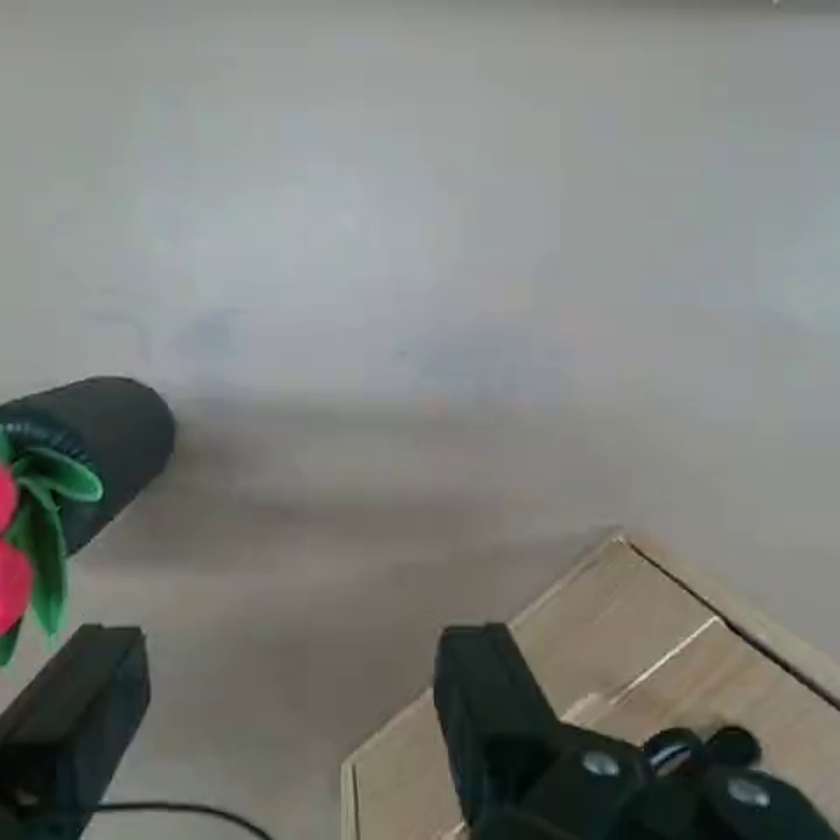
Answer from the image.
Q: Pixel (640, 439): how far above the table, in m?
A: 0.000 metres
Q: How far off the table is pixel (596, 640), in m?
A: 0.100 metres
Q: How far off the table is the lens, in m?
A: 0.556 metres
